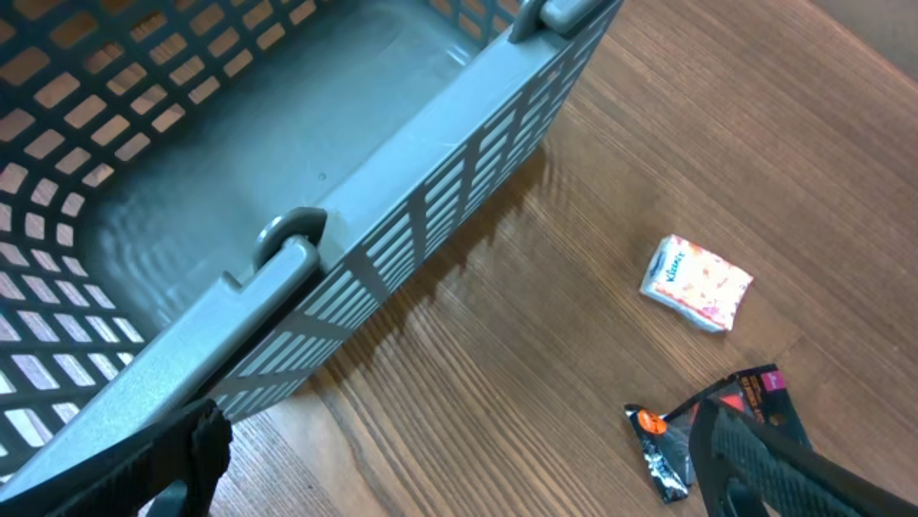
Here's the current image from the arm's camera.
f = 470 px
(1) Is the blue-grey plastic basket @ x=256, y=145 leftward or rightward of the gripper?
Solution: left
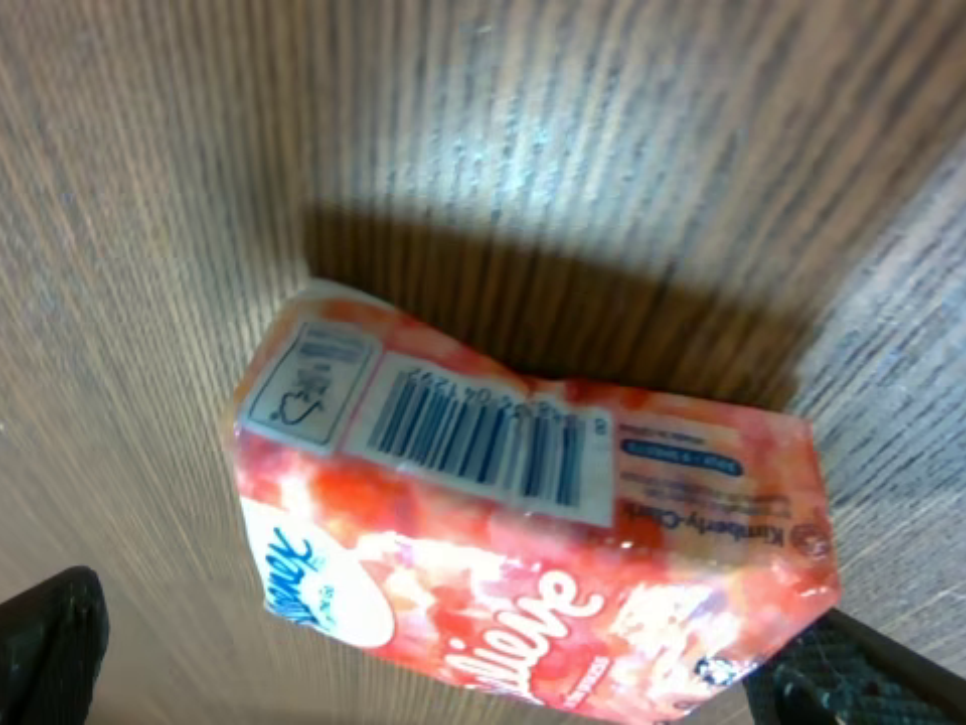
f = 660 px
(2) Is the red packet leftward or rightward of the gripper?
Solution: right
